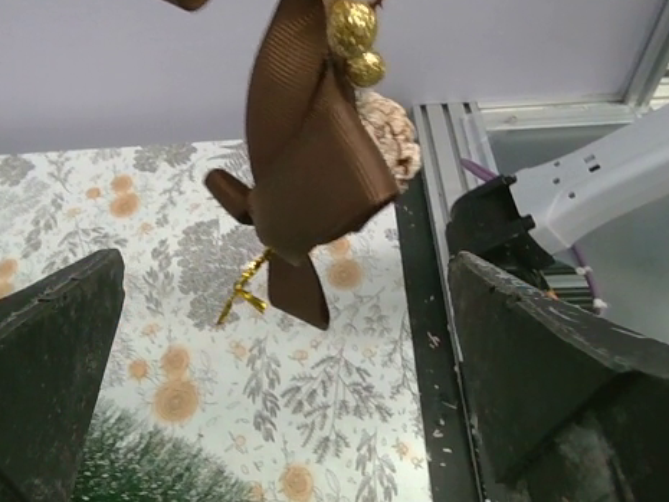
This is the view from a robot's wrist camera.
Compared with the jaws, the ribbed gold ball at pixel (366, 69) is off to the right.
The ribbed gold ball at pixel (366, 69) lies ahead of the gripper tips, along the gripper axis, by 0.02 m.
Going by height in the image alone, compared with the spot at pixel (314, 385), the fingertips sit higher.
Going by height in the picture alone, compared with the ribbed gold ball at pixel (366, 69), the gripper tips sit lower.
